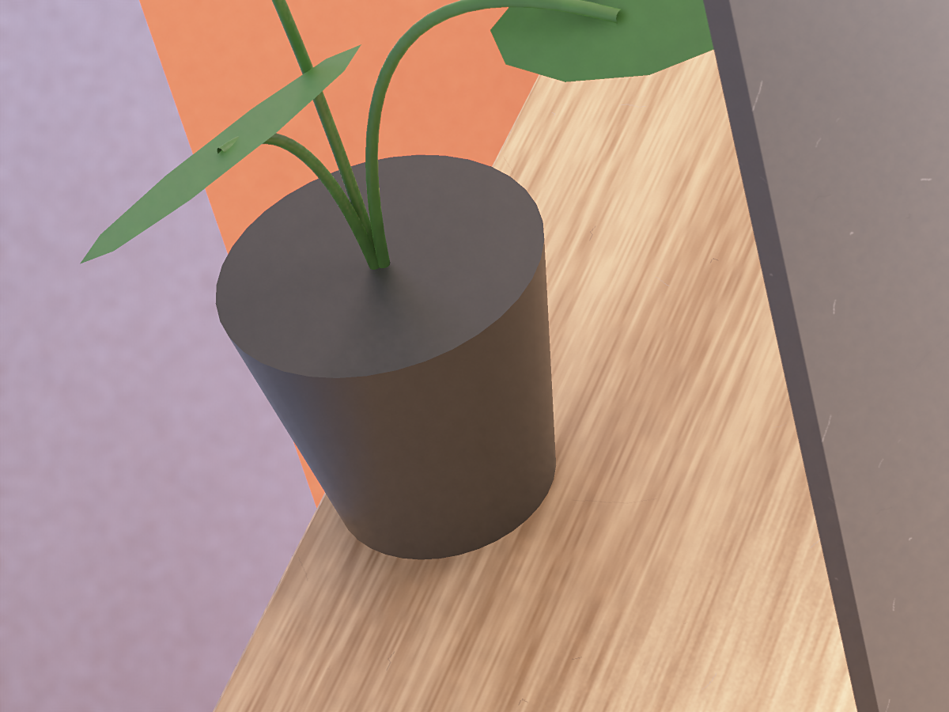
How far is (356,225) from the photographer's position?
107.6 cm

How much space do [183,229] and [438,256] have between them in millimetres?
506

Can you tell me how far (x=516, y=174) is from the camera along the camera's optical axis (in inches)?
50.07

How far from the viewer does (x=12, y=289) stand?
1.441 meters

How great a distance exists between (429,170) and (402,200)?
0.016 metres

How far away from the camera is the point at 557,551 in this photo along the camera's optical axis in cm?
111.8

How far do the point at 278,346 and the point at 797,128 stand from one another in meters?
0.409

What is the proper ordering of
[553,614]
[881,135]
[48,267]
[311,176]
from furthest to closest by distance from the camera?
[311,176] → [48,267] → [553,614] → [881,135]

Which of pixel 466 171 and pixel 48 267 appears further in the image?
pixel 48 267

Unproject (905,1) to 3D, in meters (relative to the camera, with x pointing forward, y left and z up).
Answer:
(0.693, -0.088, 0.072)

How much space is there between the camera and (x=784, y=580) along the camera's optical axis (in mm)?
1085

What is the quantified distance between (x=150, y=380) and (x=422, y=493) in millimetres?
480

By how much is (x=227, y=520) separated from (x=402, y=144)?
957 millimetres

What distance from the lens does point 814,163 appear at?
2.275 ft

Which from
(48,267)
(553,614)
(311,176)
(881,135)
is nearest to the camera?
(881,135)

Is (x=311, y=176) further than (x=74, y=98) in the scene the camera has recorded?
Yes

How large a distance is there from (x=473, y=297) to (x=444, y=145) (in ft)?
4.891

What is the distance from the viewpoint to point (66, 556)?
149.9 centimetres

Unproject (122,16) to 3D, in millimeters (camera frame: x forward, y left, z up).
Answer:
(1512, 156, 151)

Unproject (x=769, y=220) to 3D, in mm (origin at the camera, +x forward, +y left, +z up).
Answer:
(694, -60, 28)

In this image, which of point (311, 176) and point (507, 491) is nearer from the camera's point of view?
point (507, 491)

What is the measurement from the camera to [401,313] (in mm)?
1071

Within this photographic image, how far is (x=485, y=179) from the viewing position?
1.113 m
